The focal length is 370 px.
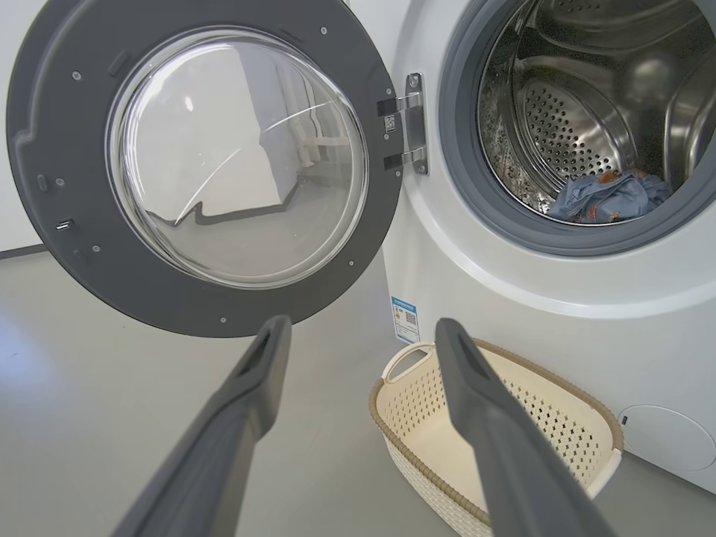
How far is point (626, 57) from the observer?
1.869 ft

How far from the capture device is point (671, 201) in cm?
34.6

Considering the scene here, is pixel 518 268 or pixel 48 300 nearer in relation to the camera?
pixel 518 268

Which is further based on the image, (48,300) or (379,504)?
(48,300)

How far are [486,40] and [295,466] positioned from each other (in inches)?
25.16

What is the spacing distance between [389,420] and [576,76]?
63.5 centimetres

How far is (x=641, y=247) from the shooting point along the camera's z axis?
387 millimetres

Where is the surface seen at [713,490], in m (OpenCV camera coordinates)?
(0.415, 0.259, 0.414)

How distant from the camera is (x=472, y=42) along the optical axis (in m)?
0.416

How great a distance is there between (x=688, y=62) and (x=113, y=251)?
2.677 ft

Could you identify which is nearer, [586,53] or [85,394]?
[586,53]

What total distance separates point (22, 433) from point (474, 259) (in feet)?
3.018

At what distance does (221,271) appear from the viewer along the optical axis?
0.439 metres

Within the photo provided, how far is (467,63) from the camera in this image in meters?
0.443

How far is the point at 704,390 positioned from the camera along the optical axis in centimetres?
37.9

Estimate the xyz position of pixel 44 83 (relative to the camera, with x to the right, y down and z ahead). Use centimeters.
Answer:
(-28.8, -17.1, 32.0)

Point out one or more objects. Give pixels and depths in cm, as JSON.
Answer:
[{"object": "cream basket", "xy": [438, 444], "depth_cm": 56.3}, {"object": "washing machine", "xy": [620, 321], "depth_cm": 41.6}, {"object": "light blue clothes", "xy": [610, 197], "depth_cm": 47.2}]

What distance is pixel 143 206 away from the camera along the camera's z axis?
36.0 centimetres
